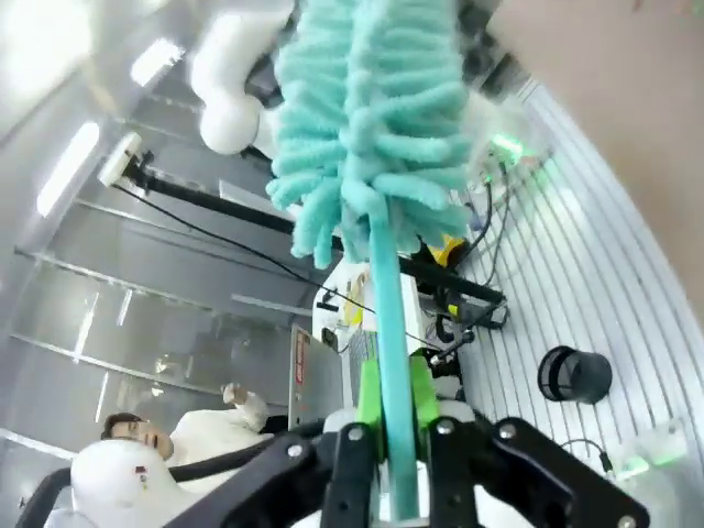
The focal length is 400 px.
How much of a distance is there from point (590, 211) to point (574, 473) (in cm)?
63.5

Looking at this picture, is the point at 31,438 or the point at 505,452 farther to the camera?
the point at 31,438

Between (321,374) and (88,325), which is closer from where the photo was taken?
(321,374)

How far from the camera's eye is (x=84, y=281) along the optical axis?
8.535ft

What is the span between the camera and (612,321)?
486mm

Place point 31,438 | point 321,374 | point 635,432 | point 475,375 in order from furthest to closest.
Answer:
point 31,438
point 321,374
point 475,375
point 635,432

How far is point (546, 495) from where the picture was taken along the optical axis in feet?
0.256

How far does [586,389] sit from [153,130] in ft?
13.470

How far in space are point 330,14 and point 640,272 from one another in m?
0.541

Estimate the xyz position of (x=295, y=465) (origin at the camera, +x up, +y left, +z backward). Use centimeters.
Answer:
(-4.8, 1.2, -9.1)

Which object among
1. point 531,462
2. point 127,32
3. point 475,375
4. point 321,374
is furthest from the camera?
point 127,32

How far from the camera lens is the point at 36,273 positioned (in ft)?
7.989

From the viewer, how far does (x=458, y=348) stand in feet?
2.686

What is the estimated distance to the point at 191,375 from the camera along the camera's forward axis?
2.605 m

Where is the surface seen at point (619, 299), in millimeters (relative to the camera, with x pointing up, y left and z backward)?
(-38, -401, -484)

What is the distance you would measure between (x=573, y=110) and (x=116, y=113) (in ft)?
11.231

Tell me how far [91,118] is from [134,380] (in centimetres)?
197.4

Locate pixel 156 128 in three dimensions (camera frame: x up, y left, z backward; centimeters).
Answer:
(146.4, 187.4, -354.8)

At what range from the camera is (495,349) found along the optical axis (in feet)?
2.371

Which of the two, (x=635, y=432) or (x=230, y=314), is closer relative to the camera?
(x=635, y=432)

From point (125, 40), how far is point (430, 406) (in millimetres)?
3368

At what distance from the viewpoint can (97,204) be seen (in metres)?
2.947

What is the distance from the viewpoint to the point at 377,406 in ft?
0.389
